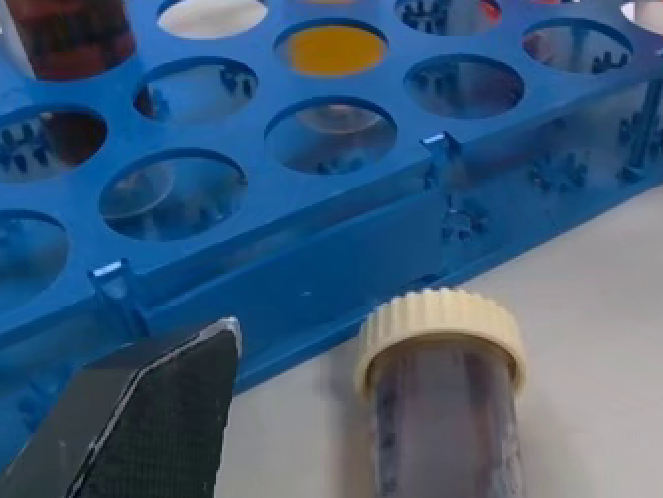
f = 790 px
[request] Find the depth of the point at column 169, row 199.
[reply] 0.231 m
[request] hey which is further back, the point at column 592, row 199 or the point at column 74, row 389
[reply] the point at column 592, row 199
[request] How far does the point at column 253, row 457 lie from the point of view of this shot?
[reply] 0.166 m
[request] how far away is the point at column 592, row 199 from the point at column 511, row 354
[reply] 0.076 m
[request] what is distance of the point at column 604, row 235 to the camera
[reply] 0.206 m
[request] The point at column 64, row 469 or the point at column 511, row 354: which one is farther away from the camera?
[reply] the point at column 511, row 354
